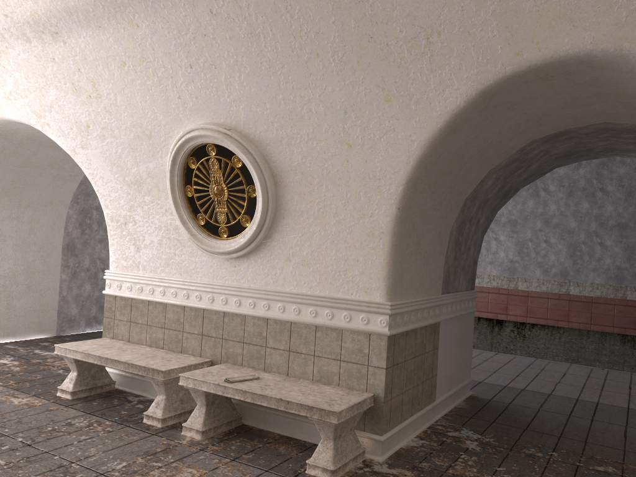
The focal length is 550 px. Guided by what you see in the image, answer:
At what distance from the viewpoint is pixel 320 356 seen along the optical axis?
15.1 ft

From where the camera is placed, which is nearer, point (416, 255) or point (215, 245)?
point (416, 255)

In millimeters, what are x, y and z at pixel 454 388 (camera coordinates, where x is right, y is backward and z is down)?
(1479, -5948, 1620)

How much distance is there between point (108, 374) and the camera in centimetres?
574

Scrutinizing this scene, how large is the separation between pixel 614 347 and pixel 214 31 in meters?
10.00

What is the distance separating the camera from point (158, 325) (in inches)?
219

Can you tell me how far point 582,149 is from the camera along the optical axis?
577 centimetres

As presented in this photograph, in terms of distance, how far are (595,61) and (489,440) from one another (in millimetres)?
3286

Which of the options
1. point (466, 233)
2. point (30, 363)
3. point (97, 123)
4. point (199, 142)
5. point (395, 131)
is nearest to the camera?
point (395, 131)

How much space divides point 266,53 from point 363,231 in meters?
1.55

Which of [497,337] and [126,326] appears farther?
[497,337]

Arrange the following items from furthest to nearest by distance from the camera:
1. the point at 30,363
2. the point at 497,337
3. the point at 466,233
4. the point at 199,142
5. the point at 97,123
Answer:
the point at 497,337 > the point at 30,363 > the point at 466,233 > the point at 97,123 > the point at 199,142

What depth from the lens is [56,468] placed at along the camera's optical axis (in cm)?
379

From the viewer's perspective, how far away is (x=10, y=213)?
25.3ft

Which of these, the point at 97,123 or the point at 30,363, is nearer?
the point at 97,123

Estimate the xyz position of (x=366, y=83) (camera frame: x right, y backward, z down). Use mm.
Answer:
(347, -3919, -1103)

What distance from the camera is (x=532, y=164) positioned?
5807 mm

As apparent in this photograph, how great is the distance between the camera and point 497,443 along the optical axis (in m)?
4.84

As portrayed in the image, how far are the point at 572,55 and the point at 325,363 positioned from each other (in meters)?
2.87

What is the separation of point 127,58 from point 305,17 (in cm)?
186

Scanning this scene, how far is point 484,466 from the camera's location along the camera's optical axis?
14.1 ft

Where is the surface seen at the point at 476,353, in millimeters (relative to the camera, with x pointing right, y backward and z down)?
(2632, -9173, 1919)

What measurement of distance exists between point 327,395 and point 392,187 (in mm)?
1658
